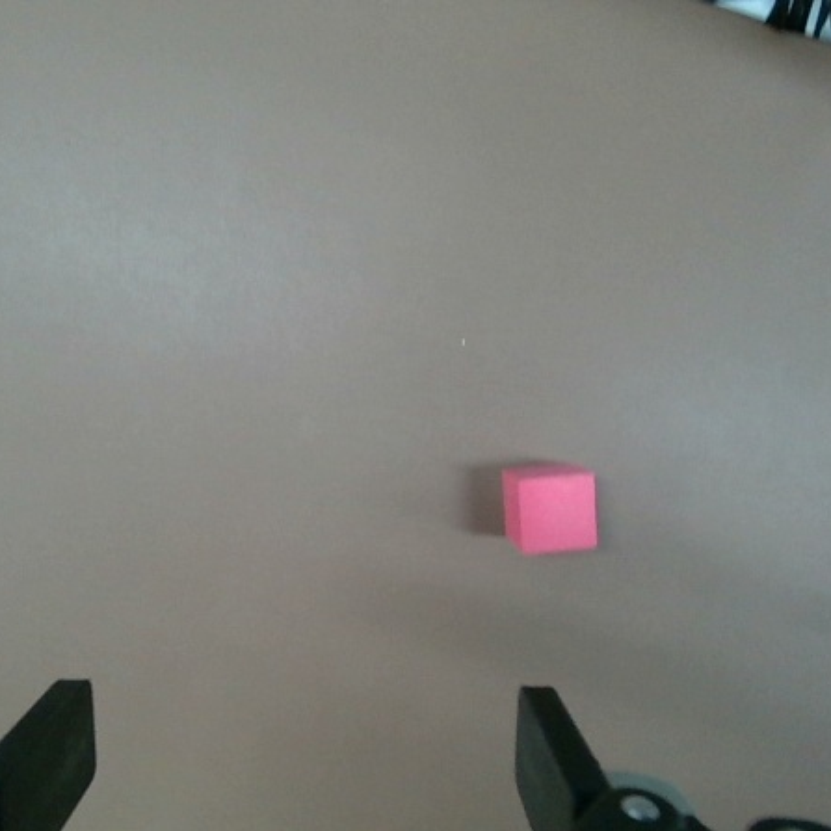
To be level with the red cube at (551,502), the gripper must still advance 0.400 m.
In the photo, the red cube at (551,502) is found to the right of the gripper.
